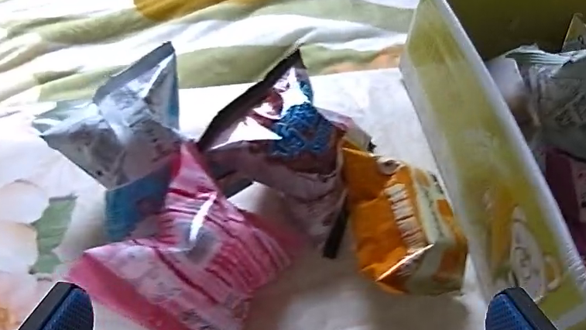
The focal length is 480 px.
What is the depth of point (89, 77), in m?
0.67
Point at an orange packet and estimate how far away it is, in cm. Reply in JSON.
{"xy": [405, 224], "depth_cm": 29.1}
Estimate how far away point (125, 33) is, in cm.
72.7
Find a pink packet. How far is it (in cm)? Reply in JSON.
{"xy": [192, 278], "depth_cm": 25.5}
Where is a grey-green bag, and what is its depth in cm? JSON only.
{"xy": [579, 108], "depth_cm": 27.2}
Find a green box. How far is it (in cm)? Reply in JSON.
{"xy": [463, 146], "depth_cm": 34.8}
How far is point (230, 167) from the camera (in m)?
0.31
